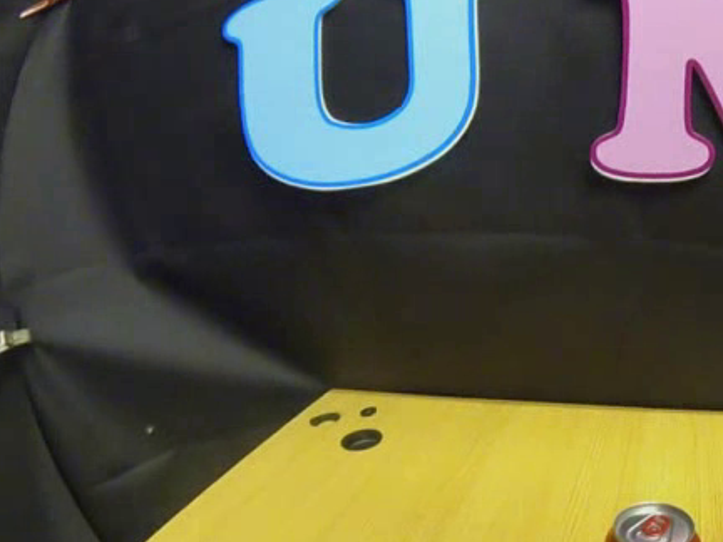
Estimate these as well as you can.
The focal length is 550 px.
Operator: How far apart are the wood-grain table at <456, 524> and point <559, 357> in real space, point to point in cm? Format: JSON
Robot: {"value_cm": 25.5}
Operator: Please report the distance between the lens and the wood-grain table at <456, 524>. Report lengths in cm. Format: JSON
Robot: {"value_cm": 43.9}
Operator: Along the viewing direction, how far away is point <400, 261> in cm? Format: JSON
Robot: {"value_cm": 63.0}
